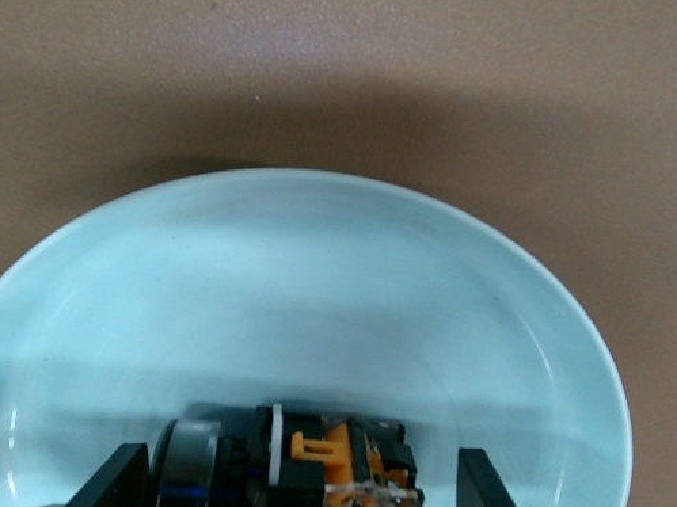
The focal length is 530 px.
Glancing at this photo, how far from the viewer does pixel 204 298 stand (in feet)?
0.447

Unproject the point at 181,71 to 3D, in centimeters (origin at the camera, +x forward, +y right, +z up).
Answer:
(12.1, -3.6, 4.2)

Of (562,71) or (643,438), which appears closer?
(562,71)

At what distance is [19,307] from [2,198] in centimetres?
2.8

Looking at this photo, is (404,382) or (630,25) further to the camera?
(404,382)

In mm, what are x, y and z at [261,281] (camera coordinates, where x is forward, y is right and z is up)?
(135, -20, -7)

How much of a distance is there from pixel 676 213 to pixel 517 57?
5.9cm

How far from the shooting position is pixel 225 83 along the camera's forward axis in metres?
0.122

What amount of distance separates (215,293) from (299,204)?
0.112 feet

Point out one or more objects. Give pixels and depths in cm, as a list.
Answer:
- orange switch (314, 491): 12.2 cm
- pale blue plate (286, 282): 13.5 cm

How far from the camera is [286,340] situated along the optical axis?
14.1 cm

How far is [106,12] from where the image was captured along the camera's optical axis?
117mm

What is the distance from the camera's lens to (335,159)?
12.9cm

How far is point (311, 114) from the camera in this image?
125mm

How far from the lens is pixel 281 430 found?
0.449 ft

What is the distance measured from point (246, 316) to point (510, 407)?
3.10 inches

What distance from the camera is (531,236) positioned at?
0.136m
